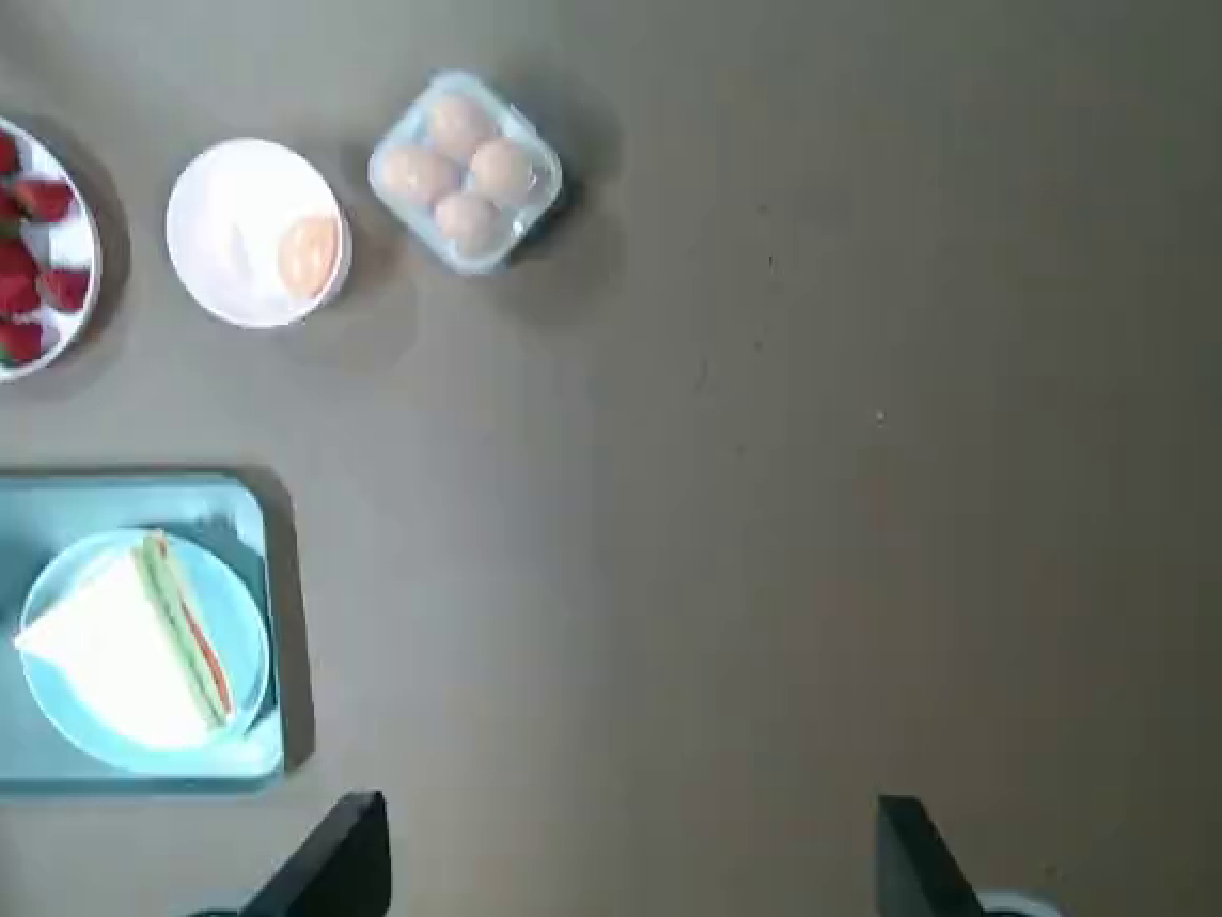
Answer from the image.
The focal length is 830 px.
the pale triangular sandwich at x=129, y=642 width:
14.1 cm
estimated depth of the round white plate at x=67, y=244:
58.1 cm
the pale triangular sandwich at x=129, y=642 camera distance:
57.7 cm
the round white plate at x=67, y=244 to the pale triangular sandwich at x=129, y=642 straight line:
28.5 cm
